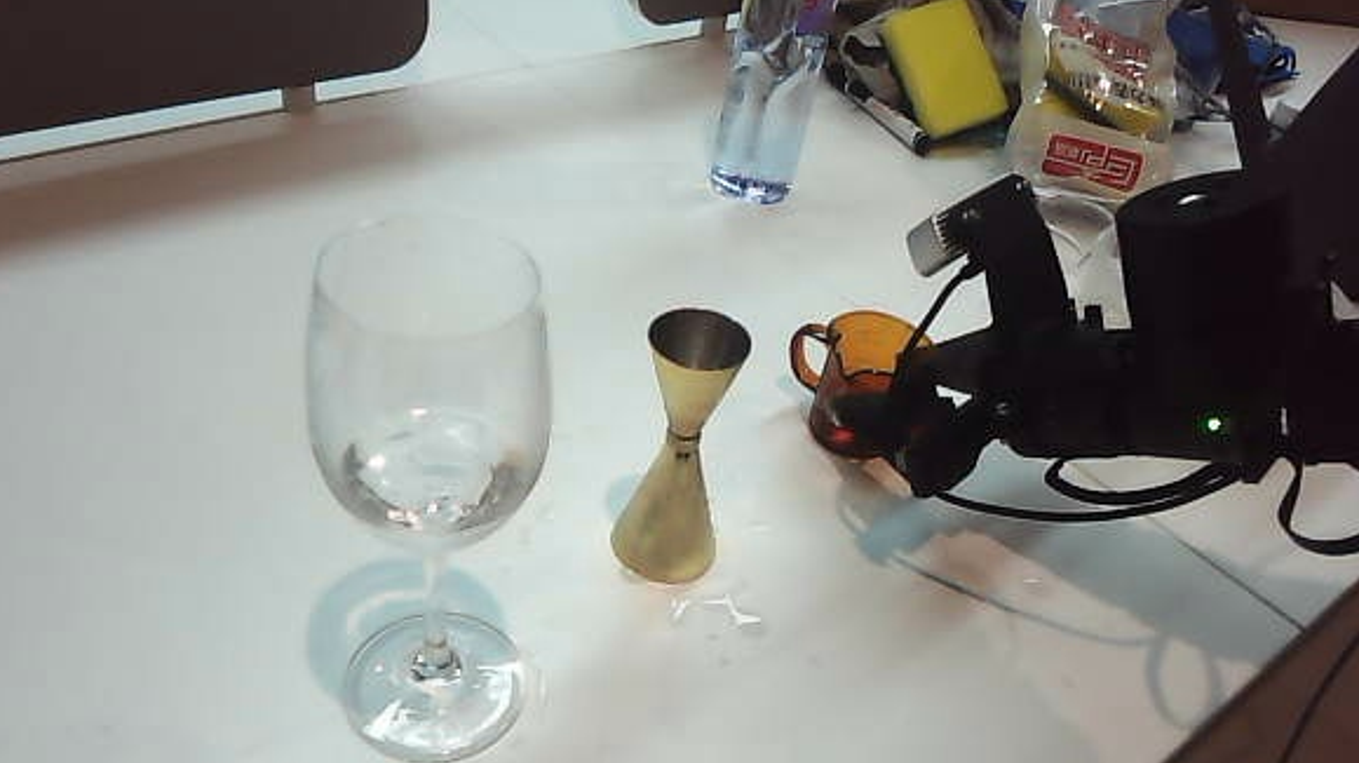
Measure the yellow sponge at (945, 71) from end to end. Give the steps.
Actual span ≈ 10.1 cm
Endpoints: (919, 7), (968, 124)
Span in pixels = √((968 - 919)² + (124 - 7)²) = 127 px
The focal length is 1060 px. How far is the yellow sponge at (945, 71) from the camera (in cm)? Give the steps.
Depth = focal length × actual span / span in pixels = 1060 × 10.1 / 127 = 84.3 cm
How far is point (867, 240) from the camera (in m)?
0.761
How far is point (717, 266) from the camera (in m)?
0.709
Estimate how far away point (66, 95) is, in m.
0.649
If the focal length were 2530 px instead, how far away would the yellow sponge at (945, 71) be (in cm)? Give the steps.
Depth = focal length × actual span / span in pixels = 2530 × 10.1 / 127 = 201.2 cm
